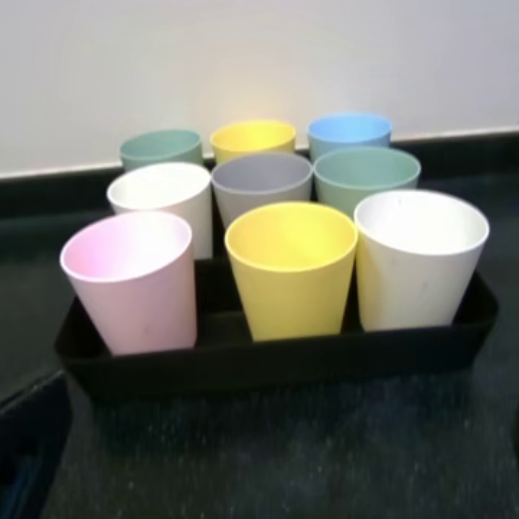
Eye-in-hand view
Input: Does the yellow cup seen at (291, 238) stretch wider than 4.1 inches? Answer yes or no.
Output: no
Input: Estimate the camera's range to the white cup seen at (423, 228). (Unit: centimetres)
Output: About 33.8 centimetres.
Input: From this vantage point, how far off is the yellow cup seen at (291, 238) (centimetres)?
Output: The yellow cup seen at (291, 238) sits about 33.7 centimetres away.
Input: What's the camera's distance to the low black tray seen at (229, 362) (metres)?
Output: I'd estimate 0.291 metres.
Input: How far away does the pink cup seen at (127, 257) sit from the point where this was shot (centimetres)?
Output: Roughly 32.7 centimetres.
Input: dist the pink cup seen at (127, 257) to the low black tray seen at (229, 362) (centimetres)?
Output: Roughly 10.6 centimetres.
